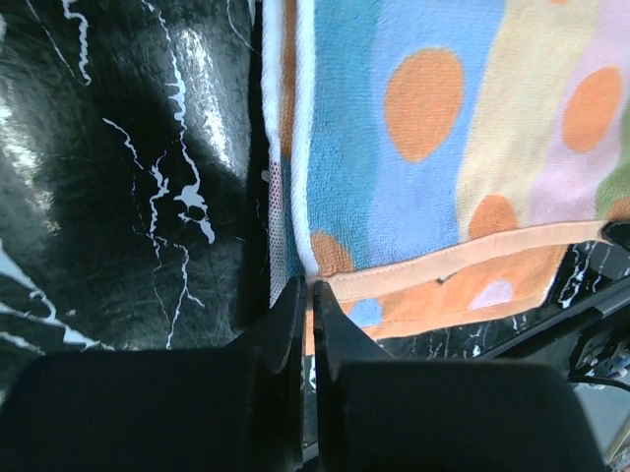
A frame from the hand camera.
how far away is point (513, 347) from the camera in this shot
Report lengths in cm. Estimated at 33.5 cm.
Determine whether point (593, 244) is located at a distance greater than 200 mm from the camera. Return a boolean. True
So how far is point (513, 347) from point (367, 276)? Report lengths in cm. It's about 22.7 cm.
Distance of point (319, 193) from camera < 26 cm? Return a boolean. True
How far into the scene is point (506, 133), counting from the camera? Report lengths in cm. Maybe 19.2 cm.
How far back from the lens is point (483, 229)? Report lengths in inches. It's about 8.5 in away.
